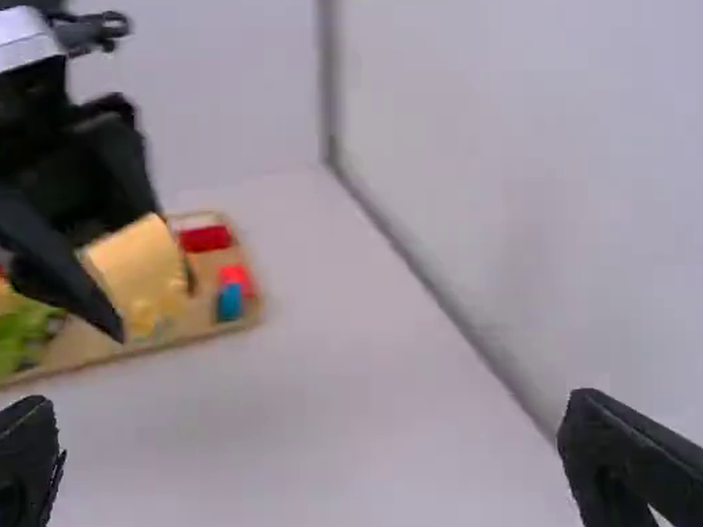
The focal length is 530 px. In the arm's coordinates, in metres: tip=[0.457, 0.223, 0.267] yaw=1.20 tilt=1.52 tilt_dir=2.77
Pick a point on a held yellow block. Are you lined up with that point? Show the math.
Held yellow block: pixel (134, 265)
Going straight down, the gripper lands: below the picture
Error right in the picture ≈ -0.074 m
Error up in the picture ≈ 0.115 m
Picture right, in the arm's axes = (cos(yaw), sin(yaw)) = (cos(1.20), sin(1.20)) = (0.362, 0.932)
Picture up, in the arm's axes = (-sin(yaw), cos(yaw)) = (-0.932, 0.362)
Move = error right × picture right + error up × picture up = -0.074 × (0.362, 0.932) + 0.115 × (-0.932, 0.362) = (-0.134, -0.027) m
Goal = tip + move = (0.457, 0.223) + (-0.134, -0.027) = (0.323, 0.196) m
Distance to move = √((-0.134)² + (-0.027)²) = 0.137 m
Lined up (within 0.02 m)? 0.137 ≥ 0.02, so no
